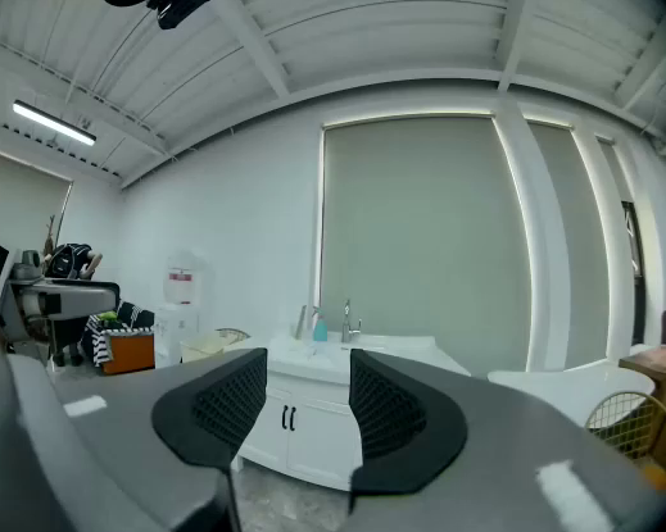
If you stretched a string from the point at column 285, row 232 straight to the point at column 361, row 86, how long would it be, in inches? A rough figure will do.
60 in
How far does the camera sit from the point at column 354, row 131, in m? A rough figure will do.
1.52 m
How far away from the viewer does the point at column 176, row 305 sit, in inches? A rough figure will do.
51 in
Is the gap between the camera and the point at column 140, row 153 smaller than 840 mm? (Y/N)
N
